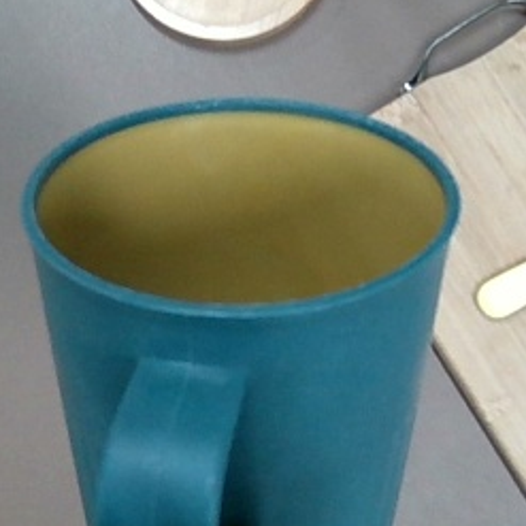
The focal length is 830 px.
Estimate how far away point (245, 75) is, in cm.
50.3
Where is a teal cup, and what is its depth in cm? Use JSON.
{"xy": [237, 252], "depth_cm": 20.2}
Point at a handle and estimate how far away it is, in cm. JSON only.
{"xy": [162, 473], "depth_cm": 11.8}
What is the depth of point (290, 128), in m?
0.188
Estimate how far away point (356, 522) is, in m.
0.162
